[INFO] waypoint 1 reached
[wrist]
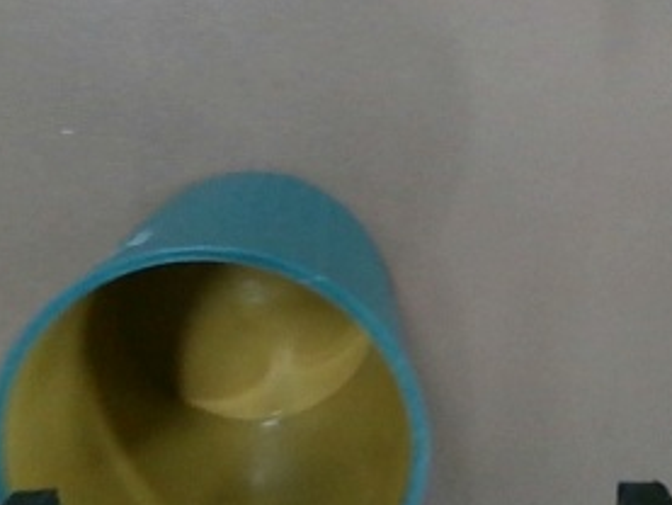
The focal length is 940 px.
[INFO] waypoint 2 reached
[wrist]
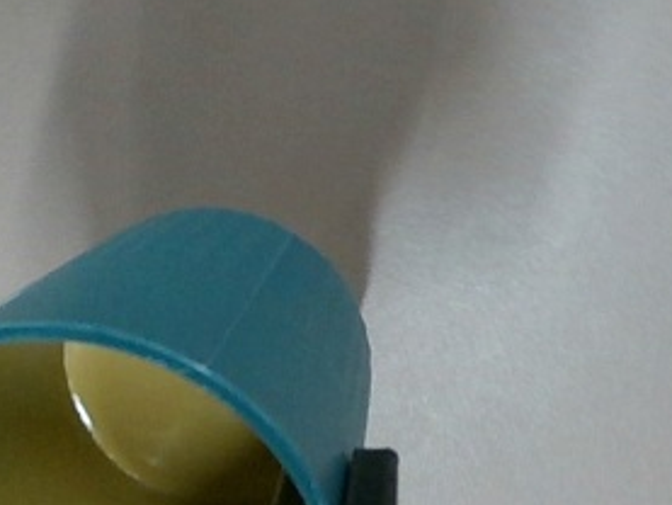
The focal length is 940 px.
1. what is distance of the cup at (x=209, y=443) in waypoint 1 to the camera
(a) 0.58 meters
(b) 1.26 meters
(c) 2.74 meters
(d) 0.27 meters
(d)
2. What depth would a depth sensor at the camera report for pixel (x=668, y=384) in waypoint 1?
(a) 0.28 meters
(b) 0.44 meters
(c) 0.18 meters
(a)
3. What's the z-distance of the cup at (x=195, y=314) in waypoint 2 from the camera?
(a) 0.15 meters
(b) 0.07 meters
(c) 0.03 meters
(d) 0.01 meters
(a)
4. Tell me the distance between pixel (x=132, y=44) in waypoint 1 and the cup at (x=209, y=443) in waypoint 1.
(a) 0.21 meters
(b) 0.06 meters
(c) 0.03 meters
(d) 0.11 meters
(d)
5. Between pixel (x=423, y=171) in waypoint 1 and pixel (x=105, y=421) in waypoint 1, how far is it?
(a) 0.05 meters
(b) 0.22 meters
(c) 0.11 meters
(c)
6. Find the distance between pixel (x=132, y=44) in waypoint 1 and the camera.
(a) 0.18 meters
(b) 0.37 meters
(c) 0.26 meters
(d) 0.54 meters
(c)
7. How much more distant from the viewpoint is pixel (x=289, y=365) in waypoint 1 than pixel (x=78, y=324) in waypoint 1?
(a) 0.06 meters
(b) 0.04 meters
(b)
